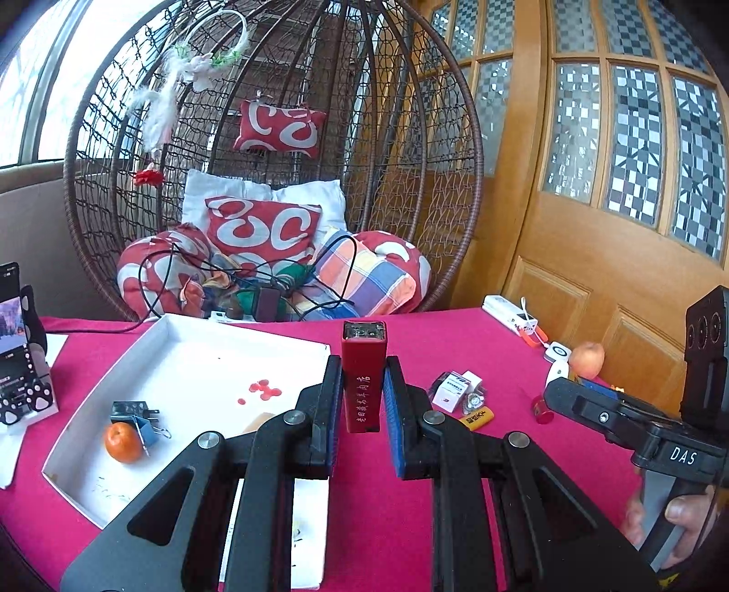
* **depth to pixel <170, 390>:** 263 millimetres.
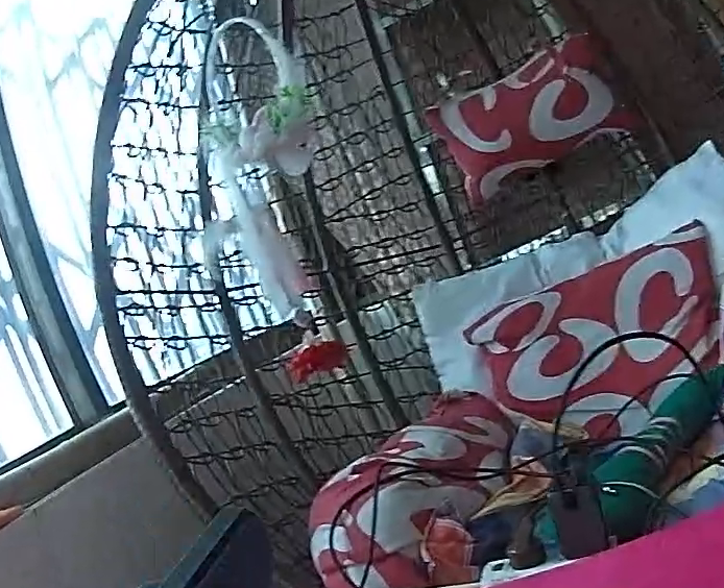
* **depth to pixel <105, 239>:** 728 millimetres.
